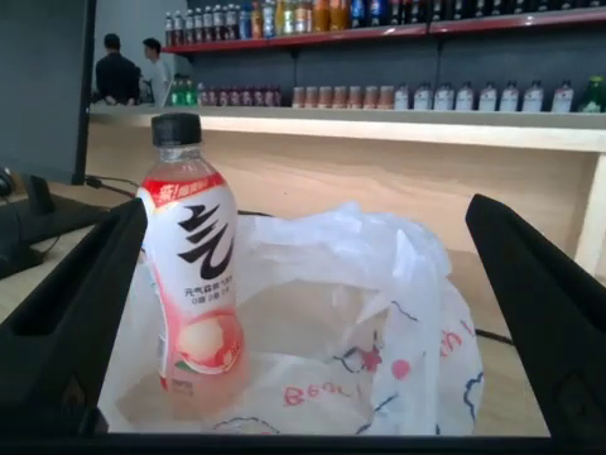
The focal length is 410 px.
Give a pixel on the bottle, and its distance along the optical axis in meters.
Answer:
(193, 303), 0.270 meters

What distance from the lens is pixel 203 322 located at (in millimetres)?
277

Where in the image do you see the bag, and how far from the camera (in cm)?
[384, 291], 31.1 cm

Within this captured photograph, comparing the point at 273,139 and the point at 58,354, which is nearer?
the point at 58,354

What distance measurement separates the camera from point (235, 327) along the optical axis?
0.976 ft

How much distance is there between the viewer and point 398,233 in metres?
0.293

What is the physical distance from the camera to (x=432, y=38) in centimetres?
195.8

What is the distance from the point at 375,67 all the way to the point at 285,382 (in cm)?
208.7

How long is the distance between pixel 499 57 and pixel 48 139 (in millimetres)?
1937

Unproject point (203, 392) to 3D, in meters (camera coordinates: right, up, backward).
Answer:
(-0.071, -0.117, -0.286)

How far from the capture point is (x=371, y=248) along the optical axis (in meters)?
0.312

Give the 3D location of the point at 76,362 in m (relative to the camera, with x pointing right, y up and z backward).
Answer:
(-0.043, -0.026, -0.075)

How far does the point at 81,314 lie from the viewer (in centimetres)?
7.7

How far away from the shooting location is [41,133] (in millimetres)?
534

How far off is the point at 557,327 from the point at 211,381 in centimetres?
25.4

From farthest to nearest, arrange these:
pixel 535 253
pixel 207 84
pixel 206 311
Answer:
pixel 207 84 → pixel 206 311 → pixel 535 253

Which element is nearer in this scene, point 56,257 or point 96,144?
point 56,257

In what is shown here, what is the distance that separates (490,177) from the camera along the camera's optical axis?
47.0 centimetres

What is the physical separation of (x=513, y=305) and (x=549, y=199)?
40.5 centimetres
